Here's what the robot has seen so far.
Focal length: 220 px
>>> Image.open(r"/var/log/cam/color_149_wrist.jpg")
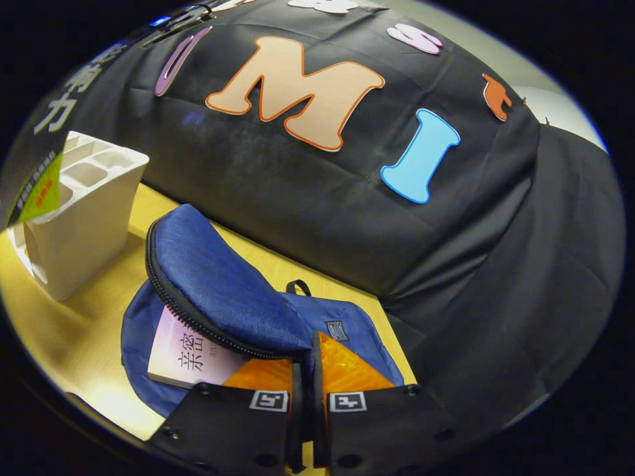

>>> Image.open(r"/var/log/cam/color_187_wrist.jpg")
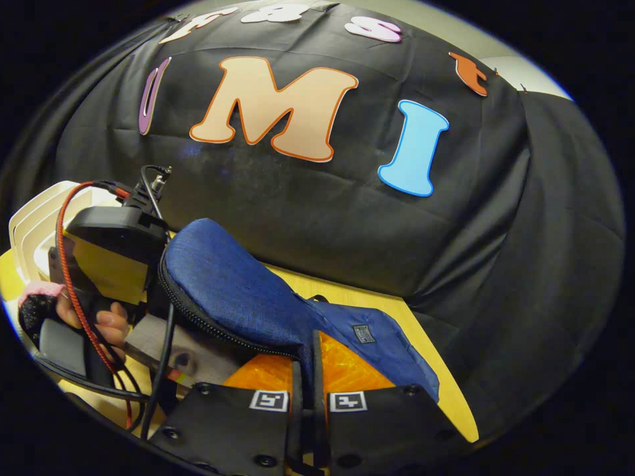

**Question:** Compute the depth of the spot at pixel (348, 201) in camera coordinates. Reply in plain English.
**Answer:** Looking through the camera, the spot at pixel (348, 201) is about 54.1 centimeters away.

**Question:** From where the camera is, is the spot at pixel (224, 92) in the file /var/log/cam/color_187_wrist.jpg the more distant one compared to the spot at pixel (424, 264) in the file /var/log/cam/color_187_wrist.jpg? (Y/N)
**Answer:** N

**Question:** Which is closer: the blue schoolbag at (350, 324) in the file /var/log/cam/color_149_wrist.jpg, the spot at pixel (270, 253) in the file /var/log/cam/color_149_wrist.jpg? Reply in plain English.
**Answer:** In the comparison between the blue schoolbag at (350, 324) in the file /var/log/cam/color_149_wrist.jpg and the spot at pixel (270, 253) in the file /var/log/cam/color_149_wrist.jpg, the closer to the camera is the blue schoolbag at (350, 324) in the file /var/log/cam/color_149_wrist.jpg.

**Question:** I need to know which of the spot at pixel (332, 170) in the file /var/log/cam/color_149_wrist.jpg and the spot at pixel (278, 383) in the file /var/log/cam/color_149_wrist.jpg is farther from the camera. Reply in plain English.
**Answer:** Comparing the spot at pixel (332, 170) in the file /var/log/cam/color_149_wrist.jpg with the spot at pixel (278, 383) in the file /var/log/cam/color_149_wrist.jpg, the object at greater depth is the spot at pixel (332, 170) in the file /var/log/cam/color_149_wrist.jpg.

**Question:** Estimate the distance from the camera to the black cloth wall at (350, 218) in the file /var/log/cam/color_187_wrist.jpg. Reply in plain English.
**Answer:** Looking through the camera, the black cloth wall at (350, 218) in the file /var/log/cam/color_187_wrist.jpg is about 55.8 centimeters away.

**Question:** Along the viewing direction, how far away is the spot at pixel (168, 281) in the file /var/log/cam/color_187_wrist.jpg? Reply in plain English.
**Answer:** The depth of the spot at pixel (168, 281) in the file /var/log/cam/color_187_wrist.jpg is 10.0 centimeters.

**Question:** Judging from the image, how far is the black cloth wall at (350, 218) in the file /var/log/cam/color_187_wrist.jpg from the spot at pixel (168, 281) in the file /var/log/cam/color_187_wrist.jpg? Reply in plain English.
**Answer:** The spot at pixel (168, 281) in the file /var/log/cam/color_187_wrist.jpg lies at a distance from the black cloth wall at (350, 218) in the file /var/log/cam/color_187_wrist.jpg of about 49.8 centimeters.

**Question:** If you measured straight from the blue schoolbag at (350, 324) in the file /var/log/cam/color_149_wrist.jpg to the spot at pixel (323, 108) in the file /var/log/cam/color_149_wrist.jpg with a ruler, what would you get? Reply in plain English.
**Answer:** The actual distance between the blue schoolbag at (350, 324) in the file /var/log/cam/color_149_wrist.jpg and the spot at pixel (323, 108) in the file /var/log/cam/color_149_wrist.jpg is close to 53.7 centimeters.

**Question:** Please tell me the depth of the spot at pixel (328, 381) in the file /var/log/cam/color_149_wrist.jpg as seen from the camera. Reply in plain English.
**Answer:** The camera is separated from the spot at pixel (328, 381) in the file /var/log/cam/color_149_wrist.jpg by 8.4 centimeters.

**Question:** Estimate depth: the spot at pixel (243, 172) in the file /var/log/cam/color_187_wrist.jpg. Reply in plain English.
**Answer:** The spot at pixel (243, 172) in the file /var/log/cam/color_187_wrist.jpg has a depth from the camera of 51.1 centimeters.

